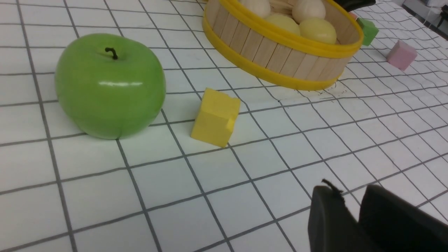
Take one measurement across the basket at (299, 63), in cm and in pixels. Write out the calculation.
Actual size ~ 18.9 cm
Edges: (212, 45), (361, 45)
Size in pixels = 361 - 212 = 149 px
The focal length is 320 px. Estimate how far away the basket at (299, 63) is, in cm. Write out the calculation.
Distance = focal length * actual size / size in pixels = 320 * 18.9 / 149 = 40.6 cm
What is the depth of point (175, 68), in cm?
34.6
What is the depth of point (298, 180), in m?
0.29
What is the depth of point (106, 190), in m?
0.22
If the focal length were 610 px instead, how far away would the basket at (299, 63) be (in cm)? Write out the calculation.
Distance = focal length * actual size / size in pixels = 610 * 18.9 / 149 = 77.4 cm
